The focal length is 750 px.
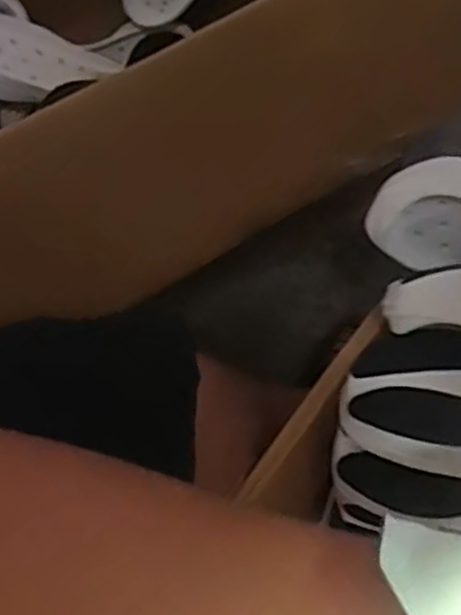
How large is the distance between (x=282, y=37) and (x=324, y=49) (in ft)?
0.124

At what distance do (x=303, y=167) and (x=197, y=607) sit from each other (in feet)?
1.266

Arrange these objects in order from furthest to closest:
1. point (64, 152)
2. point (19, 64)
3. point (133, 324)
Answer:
point (19, 64) > point (64, 152) > point (133, 324)

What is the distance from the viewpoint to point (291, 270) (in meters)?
0.914

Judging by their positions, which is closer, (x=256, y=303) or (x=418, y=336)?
(x=418, y=336)

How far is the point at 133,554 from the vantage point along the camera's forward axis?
237mm

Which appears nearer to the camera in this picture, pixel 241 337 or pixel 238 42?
pixel 238 42

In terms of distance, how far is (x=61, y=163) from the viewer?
466mm

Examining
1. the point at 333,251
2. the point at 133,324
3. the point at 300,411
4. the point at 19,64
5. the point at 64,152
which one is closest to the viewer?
the point at 133,324

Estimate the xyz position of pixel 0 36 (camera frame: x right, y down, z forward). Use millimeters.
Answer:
(-254, -299, 810)

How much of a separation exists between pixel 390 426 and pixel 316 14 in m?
0.271

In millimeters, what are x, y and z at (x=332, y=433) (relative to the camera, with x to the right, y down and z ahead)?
(71, 87, 527)

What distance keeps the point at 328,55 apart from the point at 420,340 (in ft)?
0.671

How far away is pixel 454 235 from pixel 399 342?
10.7 cm

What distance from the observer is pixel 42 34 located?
0.831m

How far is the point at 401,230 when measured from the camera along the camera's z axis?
0.527 metres

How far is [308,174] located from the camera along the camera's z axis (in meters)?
0.560

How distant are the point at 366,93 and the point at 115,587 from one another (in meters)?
0.414

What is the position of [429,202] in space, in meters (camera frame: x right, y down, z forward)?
(0.138, -0.073, 0.508)

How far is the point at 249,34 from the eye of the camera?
0.467 metres

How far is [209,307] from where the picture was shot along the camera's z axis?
0.905 metres

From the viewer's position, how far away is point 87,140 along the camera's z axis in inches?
18.24

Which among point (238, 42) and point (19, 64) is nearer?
point (238, 42)
